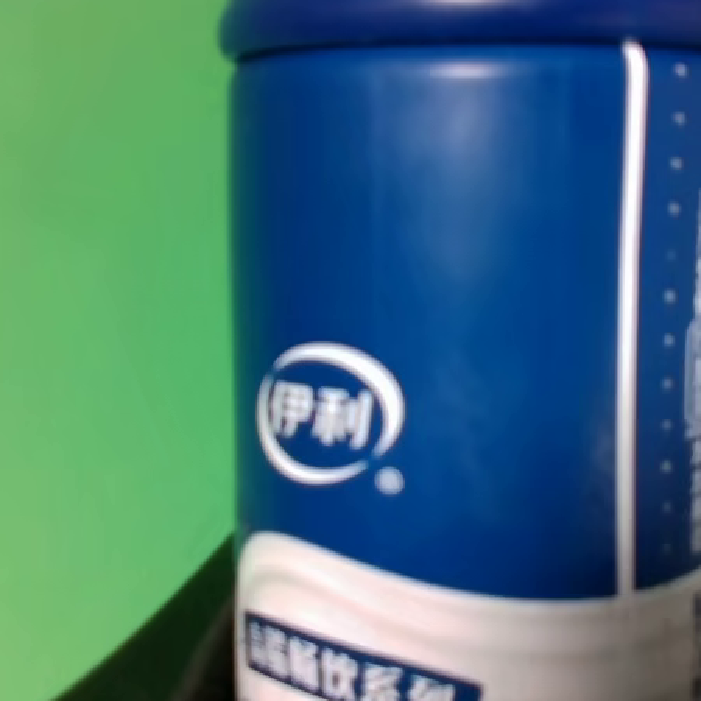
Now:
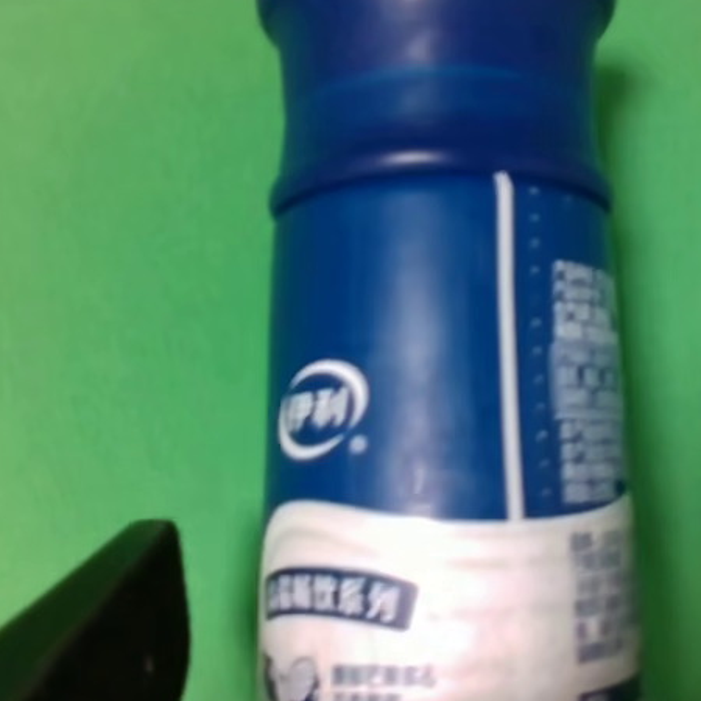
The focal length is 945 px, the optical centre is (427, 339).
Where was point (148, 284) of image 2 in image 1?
out of view
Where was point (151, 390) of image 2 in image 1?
out of view
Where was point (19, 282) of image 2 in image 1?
out of view
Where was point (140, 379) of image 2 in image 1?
out of view
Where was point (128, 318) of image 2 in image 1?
out of view
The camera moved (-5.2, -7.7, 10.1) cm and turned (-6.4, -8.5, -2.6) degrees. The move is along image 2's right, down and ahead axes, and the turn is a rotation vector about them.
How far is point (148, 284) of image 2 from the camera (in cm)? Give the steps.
Same point in image 1: out of view, so can't triangulate
Depth by eye ≈ 14.9 cm
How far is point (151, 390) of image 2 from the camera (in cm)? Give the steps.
Same point in image 1: out of view, so can't triangulate
Depth by eye ≈ 14.7 cm
